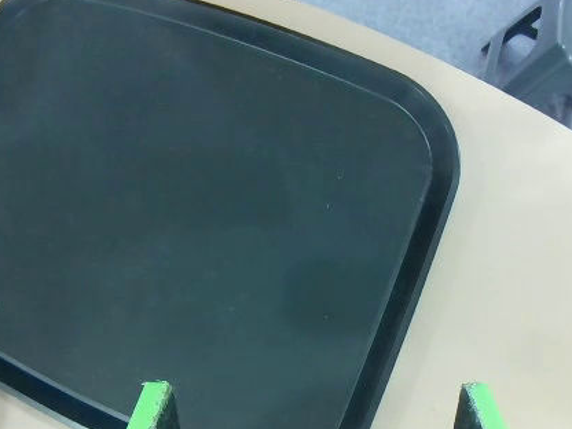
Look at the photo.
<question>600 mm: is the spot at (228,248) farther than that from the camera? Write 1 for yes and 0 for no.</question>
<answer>0</answer>
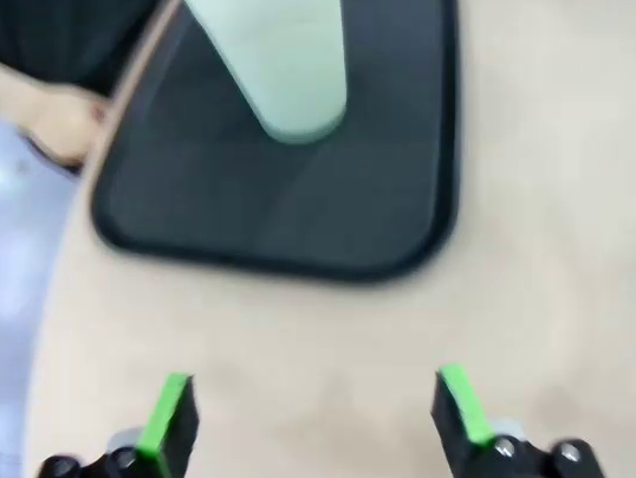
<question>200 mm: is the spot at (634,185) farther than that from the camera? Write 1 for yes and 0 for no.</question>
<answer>1</answer>
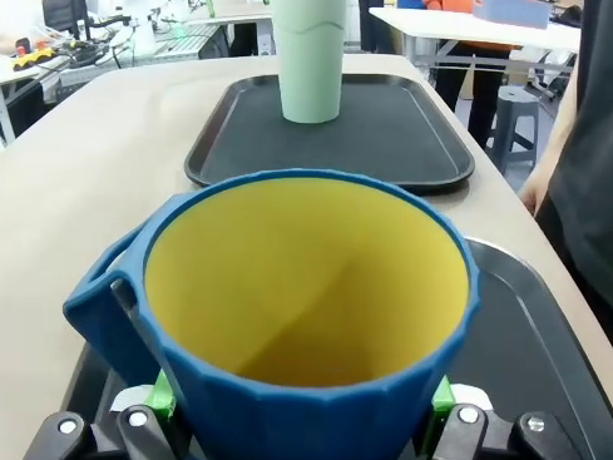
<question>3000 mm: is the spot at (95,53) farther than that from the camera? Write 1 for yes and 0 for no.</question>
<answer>0</answer>
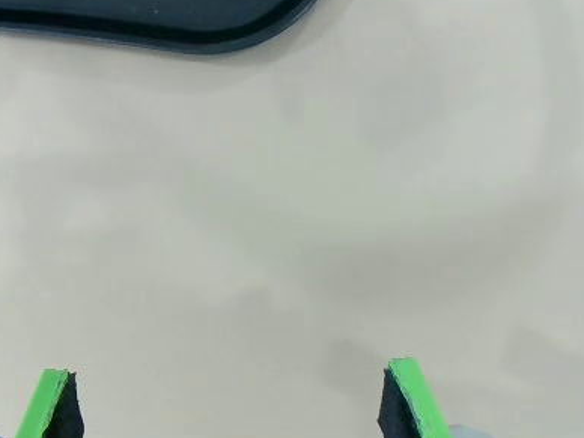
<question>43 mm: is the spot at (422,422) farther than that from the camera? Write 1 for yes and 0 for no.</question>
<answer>1</answer>
